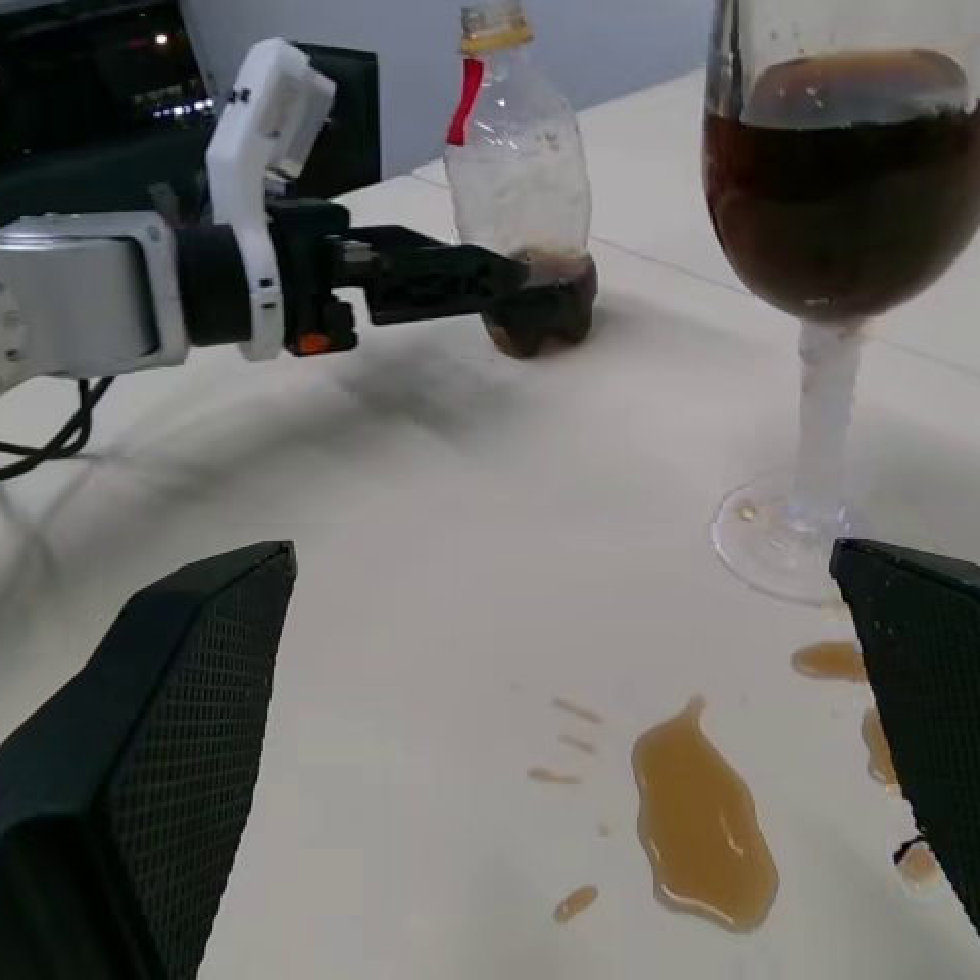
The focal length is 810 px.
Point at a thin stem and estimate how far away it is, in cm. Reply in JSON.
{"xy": [831, 346], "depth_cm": 21.2}
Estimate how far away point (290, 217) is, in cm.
31.3
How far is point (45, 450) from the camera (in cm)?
39.7
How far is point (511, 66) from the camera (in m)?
0.337
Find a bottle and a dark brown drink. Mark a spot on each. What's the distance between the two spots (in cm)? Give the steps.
Bottle: pixel (515, 154), depth ≈ 34.3 cm
Dark brown drink: pixel (850, 182), depth ≈ 17.1 cm
Offset across the image ≈ 10.4 cm
Depth offset = 34.3 - 17.1 = 17.2 cm
Straight-line distance = √(offset across the image² + depth offset²) = √(10.4² + 17.2²) = 20.1 cm
